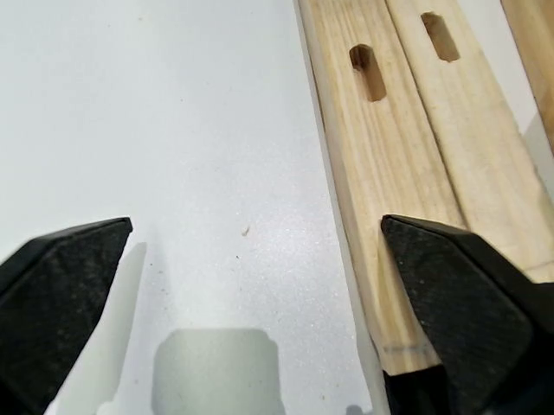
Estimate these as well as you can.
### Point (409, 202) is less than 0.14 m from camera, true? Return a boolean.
True

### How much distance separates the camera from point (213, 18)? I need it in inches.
6.4 in

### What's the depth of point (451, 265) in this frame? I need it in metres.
0.065 m

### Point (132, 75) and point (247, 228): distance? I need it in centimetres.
11.3 cm

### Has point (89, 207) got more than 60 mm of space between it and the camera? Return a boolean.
True

